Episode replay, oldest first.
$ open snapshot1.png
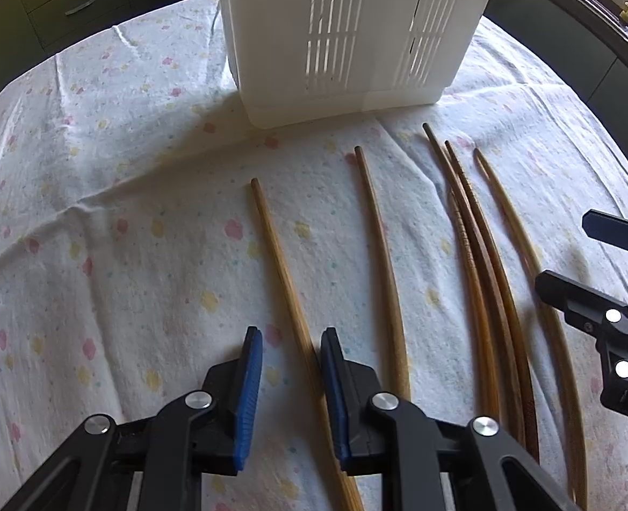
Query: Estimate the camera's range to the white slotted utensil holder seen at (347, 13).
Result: 11.7 centimetres
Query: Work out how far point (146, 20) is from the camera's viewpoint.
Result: 23.4 centimetres
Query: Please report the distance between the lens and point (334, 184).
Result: 16.1 centimetres
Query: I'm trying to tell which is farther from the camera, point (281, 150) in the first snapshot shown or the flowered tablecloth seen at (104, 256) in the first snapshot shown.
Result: point (281, 150) in the first snapshot shown
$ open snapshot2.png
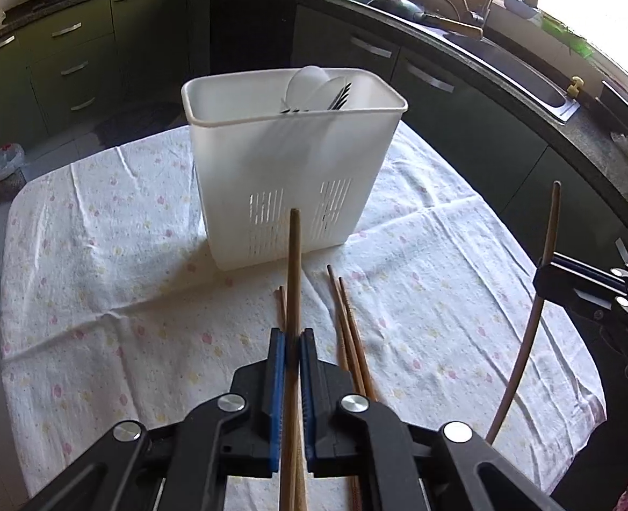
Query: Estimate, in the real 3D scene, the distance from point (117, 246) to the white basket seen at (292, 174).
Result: 19.5 centimetres
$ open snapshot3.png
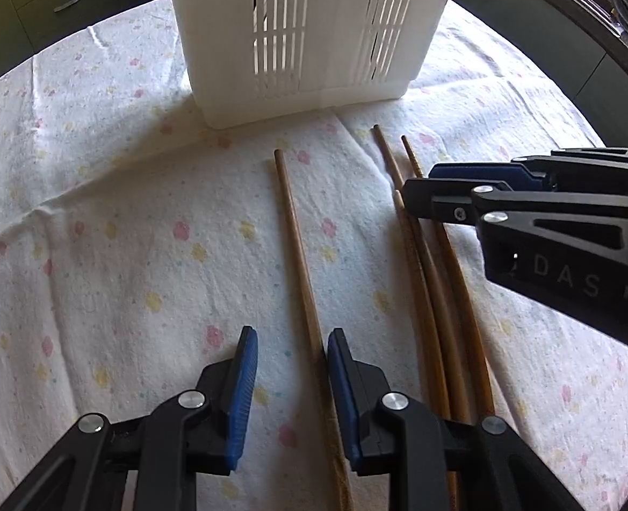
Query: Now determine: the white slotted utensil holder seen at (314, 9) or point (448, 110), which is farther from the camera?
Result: point (448, 110)
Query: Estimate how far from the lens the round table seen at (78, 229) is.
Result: 13.6 centimetres
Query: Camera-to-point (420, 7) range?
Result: 12.6 centimetres
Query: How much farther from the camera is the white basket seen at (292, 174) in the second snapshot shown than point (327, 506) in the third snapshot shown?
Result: 11.3 centimetres
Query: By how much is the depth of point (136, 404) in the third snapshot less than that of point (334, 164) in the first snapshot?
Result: 5.6 centimetres
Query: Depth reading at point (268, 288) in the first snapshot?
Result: 13.7 centimetres
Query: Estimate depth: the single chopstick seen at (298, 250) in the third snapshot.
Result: 14.2 centimetres
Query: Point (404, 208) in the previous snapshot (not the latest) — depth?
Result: 37.3 centimetres
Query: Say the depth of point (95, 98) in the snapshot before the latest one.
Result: 131.2 centimetres
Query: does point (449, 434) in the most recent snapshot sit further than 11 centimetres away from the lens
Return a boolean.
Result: false
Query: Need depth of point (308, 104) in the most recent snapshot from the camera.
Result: 17.5 centimetres
